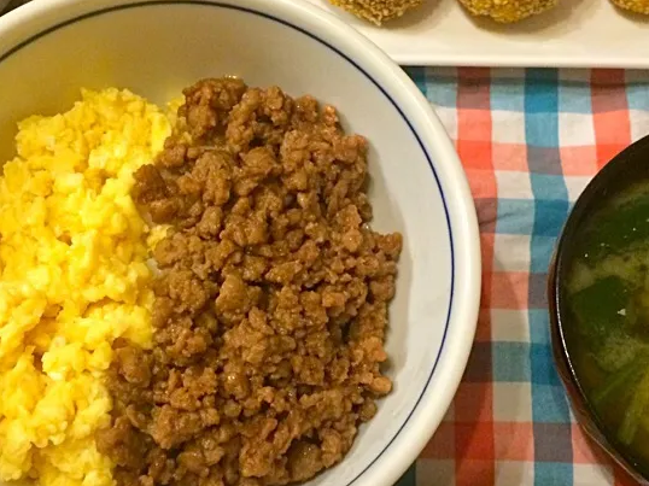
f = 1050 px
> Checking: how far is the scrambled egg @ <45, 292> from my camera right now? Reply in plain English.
Looks like 0.265 metres.
